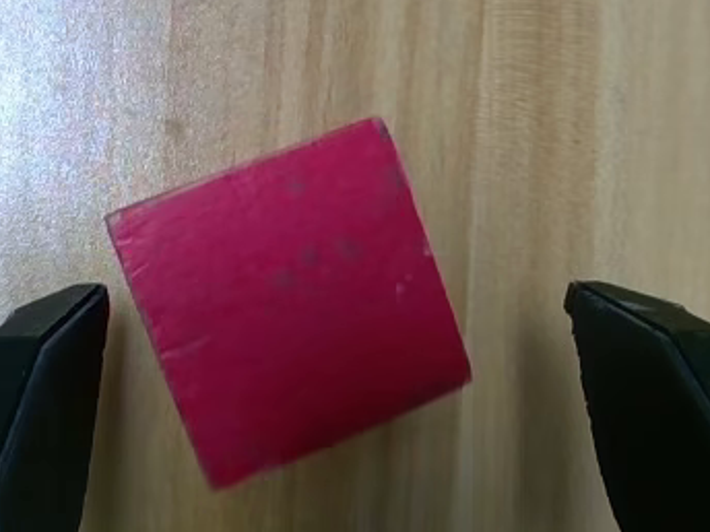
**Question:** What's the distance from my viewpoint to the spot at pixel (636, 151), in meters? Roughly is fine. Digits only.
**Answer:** 0.17

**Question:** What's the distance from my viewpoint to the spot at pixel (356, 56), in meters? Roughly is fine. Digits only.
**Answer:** 0.15

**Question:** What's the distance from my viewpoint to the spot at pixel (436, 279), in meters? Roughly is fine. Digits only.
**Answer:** 0.11

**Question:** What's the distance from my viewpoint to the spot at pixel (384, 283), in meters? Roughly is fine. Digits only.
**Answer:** 0.11

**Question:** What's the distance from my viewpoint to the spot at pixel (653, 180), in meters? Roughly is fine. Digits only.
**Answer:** 0.17

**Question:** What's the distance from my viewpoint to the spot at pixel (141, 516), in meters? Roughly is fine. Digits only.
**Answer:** 0.14

